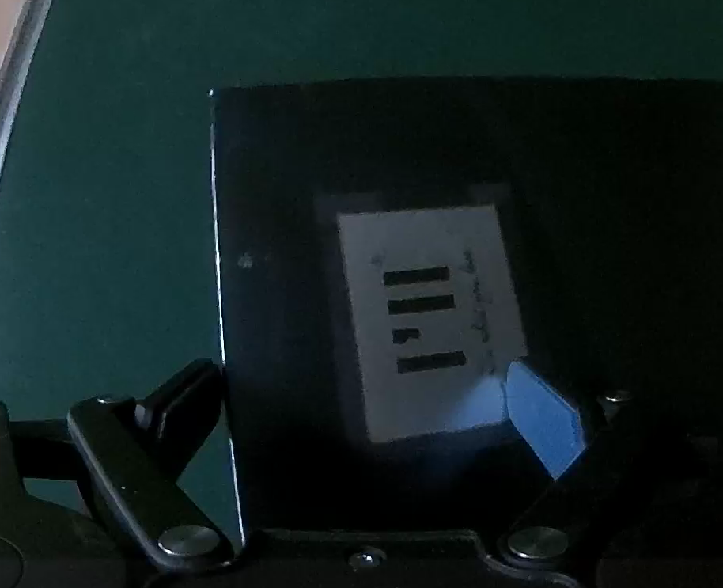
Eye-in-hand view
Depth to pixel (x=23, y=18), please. 10.0 in
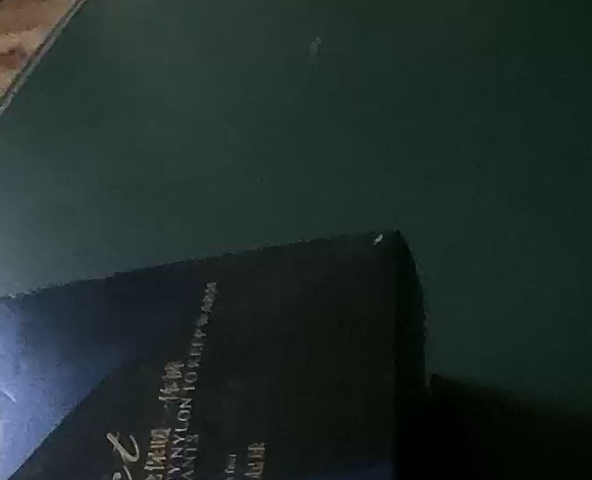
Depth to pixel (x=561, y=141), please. 12.8 in
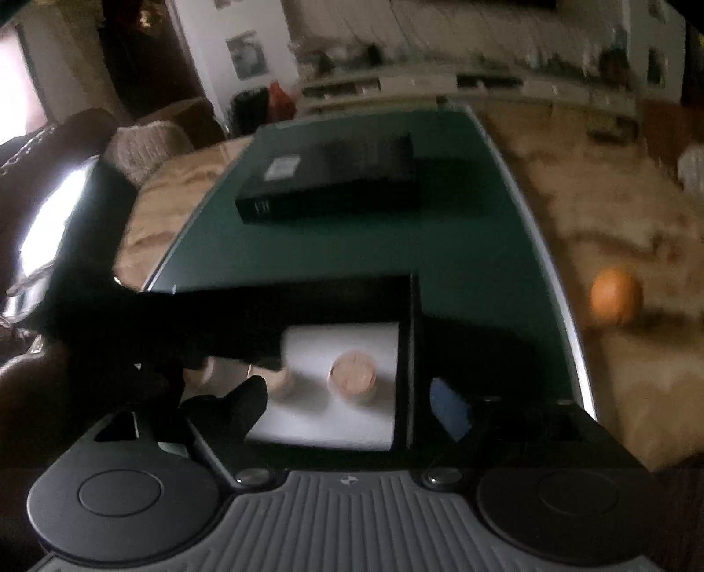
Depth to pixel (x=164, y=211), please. 24.5 in
